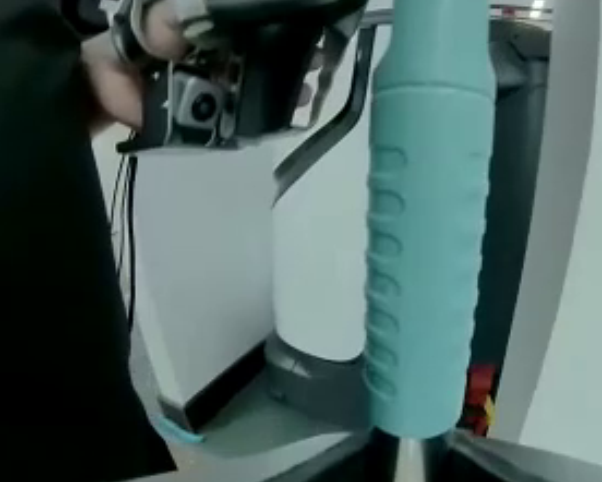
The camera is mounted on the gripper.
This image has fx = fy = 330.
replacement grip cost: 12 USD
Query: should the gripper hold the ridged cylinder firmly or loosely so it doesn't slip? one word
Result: Firmly
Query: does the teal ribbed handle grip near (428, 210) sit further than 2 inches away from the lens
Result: yes
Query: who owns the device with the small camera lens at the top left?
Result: I can't tell who owns it from the photo.
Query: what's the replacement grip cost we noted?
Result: The replacement grip cost is 12 USD.
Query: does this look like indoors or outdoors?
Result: It looks like an indoor space with white panels and a greyish floor.
